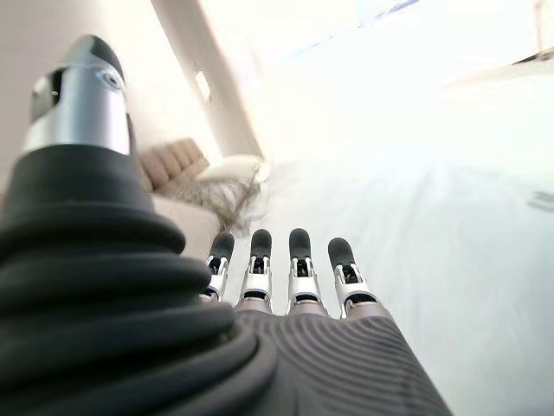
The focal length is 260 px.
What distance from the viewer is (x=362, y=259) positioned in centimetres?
38.0

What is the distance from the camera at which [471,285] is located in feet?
0.944

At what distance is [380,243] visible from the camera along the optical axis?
1.298 ft

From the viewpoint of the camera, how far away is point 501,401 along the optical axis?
0.211 m

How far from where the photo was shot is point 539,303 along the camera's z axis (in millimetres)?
249

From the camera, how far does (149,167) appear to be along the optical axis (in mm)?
1255

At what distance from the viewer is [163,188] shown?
1.246m

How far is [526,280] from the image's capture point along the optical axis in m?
0.274

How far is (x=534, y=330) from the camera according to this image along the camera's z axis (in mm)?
234
